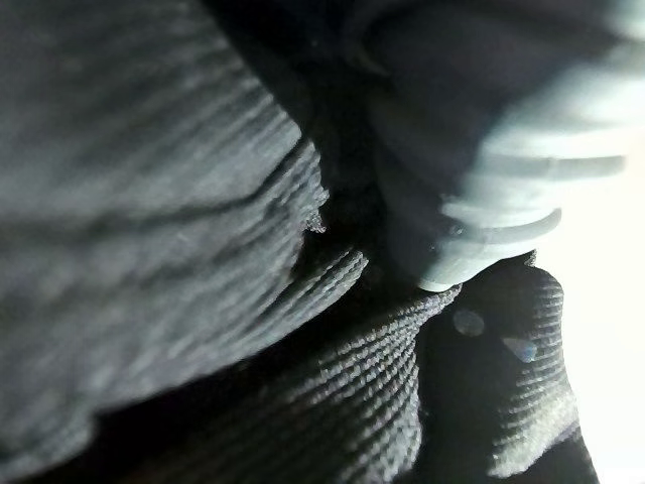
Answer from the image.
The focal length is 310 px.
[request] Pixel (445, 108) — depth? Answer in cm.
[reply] From the lens, pixel (445, 108) is about 6.8 centimeters away.
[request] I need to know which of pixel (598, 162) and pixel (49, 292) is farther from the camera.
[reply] Of pixel (598, 162) and pixel (49, 292), the more distant from the viewpoint is pixel (49, 292).
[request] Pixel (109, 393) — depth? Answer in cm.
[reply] Looking through the camera, pixel (109, 393) is about 7.5 centimeters away.
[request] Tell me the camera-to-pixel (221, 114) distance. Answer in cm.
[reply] Pixel (221, 114) sits 6.6 centimeters from the camera.
